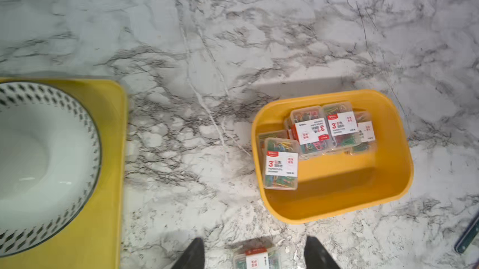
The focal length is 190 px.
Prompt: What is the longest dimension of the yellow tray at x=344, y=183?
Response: about 23 centimetres

